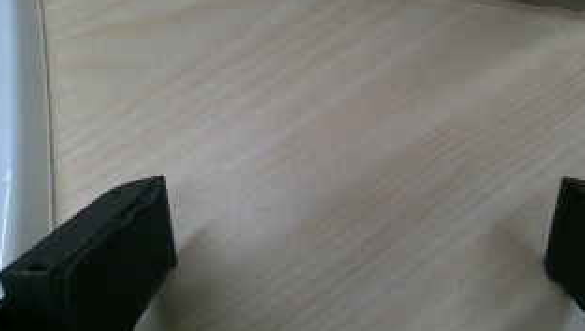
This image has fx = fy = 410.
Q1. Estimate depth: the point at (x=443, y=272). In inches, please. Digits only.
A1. 3.7

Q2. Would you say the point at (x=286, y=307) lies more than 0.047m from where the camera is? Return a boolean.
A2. True

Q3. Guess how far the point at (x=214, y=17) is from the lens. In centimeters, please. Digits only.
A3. 13.9

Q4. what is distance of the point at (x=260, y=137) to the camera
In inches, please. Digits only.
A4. 4.6

